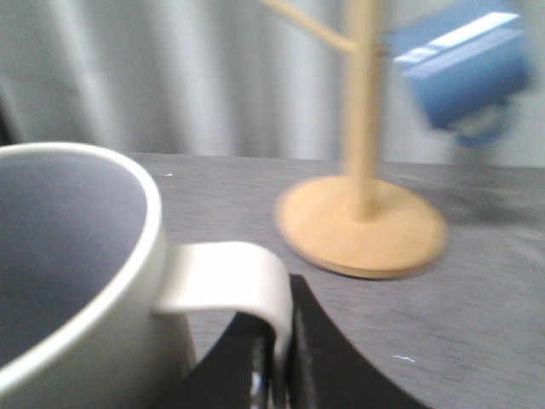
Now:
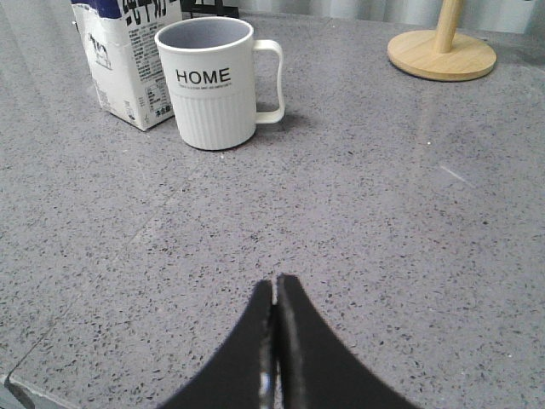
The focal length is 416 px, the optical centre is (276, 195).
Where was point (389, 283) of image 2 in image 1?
out of view
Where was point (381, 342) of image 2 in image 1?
out of view
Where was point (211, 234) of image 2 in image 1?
out of view
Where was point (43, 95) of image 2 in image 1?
out of view
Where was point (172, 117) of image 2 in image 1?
out of view
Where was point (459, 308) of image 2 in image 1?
out of view
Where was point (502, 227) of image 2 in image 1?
out of view
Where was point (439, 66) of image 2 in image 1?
[364, 252]
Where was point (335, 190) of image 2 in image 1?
out of view
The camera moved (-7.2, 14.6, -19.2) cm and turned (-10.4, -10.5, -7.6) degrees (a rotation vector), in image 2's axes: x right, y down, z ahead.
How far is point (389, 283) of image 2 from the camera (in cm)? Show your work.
In image 1: out of view, so can't triangulate
Estimated depth ≈ 26.0 cm
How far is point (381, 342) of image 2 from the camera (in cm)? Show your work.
In image 1: out of view, so can't triangulate
Estimated depth ≈ 22.9 cm
